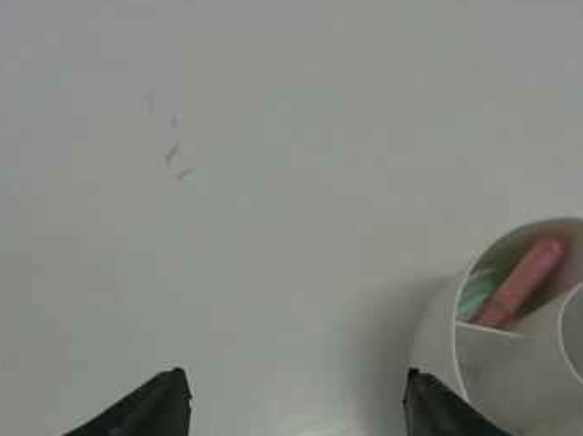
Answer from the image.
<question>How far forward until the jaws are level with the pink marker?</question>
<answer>17.5 cm</answer>
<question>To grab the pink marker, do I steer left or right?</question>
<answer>right</answer>
